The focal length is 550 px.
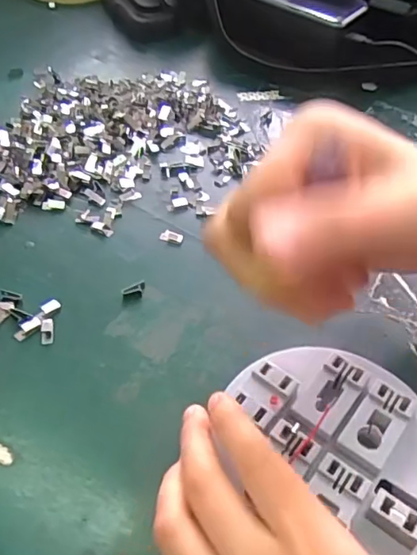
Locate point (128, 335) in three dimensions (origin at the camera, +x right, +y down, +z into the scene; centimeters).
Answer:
(-4.3, 3.1, 29.6)

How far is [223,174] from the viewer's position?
1.256ft

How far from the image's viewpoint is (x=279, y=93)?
1.483 feet

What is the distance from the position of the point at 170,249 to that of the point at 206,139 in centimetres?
11.0

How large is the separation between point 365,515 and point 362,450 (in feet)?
0.083

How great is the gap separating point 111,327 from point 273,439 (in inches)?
4.33

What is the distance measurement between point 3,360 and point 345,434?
0.172 meters

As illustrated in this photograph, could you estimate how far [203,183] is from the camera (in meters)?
0.377

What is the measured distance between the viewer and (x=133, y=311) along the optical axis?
30.6cm

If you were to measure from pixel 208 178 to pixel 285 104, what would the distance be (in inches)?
4.50

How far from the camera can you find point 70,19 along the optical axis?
1.799 feet

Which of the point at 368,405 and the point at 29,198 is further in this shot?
the point at 29,198

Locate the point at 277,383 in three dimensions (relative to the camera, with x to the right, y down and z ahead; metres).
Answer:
(0.032, 0.048, 0.253)

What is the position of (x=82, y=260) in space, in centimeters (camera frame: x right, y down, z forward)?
(-7.5, -1.1, 33.0)

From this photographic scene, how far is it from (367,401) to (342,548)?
80 millimetres

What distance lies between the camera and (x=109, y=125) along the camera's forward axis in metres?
0.400

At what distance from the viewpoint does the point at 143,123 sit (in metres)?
0.406

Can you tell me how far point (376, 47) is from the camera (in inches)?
17.15

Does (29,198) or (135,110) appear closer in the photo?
(29,198)

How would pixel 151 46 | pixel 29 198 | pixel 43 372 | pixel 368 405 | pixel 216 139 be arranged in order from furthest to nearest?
pixel 151 46
pixel 216 139
pixel 29 198
pixel 43 372
pixel 368 405

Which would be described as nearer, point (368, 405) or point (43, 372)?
point (368, 405)

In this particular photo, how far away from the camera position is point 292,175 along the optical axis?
0.576 feet

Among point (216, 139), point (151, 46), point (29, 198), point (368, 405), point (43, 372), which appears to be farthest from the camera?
point (151, 46)
